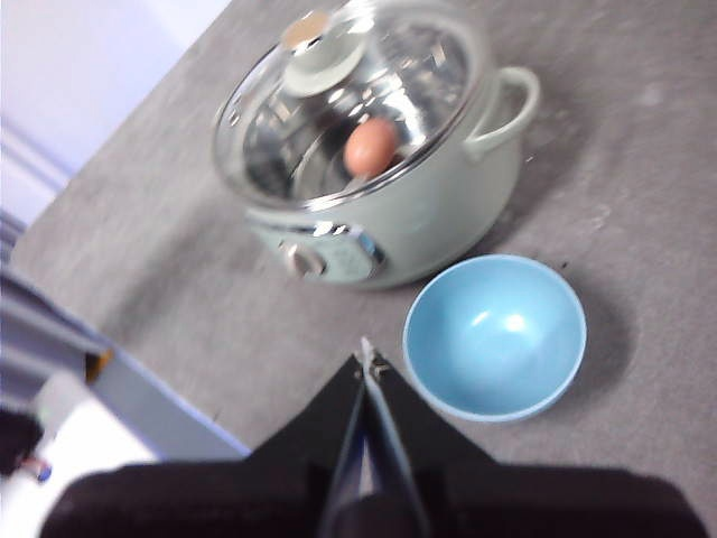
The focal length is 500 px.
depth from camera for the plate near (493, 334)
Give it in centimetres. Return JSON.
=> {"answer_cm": 38.0}
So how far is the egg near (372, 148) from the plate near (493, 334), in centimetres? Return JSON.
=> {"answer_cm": 18.8}
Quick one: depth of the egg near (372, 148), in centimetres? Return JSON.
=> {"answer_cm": 43.9}
